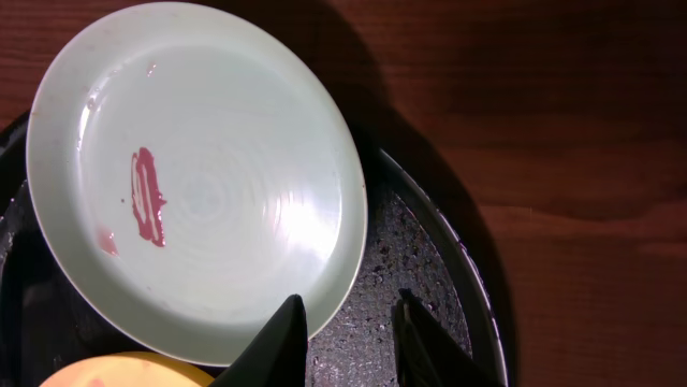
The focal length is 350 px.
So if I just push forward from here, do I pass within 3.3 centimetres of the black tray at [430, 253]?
Nope.
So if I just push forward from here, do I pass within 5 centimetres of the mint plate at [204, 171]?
Nope.
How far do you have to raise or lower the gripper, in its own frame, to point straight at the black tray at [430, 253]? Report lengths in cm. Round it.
Down 4 centimetres.
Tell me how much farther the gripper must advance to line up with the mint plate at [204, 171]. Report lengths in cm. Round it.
10 centimetres.
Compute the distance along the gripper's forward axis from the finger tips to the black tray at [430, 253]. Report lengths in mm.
84 millimetres.
